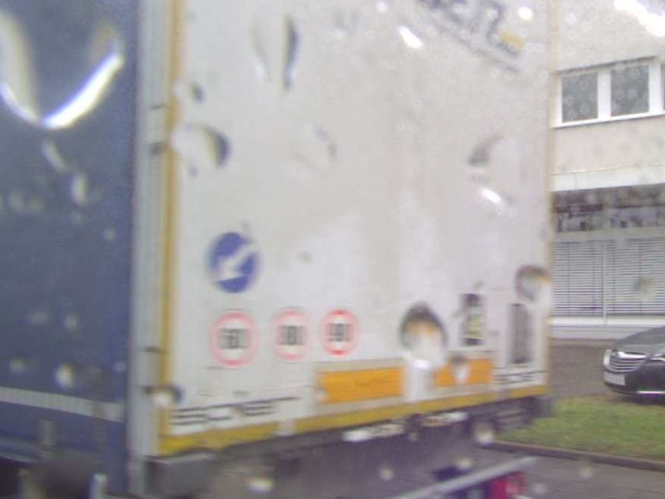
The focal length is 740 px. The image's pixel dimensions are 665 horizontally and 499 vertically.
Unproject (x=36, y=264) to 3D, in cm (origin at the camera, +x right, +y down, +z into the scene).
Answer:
(-98, 6, 279)

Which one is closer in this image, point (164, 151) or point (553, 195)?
point (164, 151)

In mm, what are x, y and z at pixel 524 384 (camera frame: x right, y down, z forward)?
(1025, 697, 3845)

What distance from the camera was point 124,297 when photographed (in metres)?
2.44

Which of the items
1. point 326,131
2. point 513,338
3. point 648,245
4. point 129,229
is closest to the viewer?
point 129,229

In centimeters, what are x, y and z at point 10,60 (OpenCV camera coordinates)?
(-111, -64, 297)

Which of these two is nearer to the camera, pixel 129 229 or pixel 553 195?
pixel 129 229

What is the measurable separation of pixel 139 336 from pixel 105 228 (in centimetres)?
36

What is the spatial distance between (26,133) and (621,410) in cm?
720

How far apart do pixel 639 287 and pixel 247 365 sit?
1804cm

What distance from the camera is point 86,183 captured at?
8.53 feet

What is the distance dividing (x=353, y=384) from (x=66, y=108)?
1.35 meters

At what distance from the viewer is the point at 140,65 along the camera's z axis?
8.18 feet

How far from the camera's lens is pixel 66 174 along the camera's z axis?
2.68 m

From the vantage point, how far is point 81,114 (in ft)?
8.64

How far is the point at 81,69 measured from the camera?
264 centimetres

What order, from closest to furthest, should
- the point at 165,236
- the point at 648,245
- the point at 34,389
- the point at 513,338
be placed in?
1. the point at 165,236
2. the point at 34,389
3. the point at 513,338
4. the point at 648,245

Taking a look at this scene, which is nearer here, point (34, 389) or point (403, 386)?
point (34, 389)

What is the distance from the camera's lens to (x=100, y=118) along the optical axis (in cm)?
257

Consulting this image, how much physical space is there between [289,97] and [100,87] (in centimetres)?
60

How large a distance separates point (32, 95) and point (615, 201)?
60.3ft

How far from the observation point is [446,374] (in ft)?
11.2

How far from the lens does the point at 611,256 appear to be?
752 inches
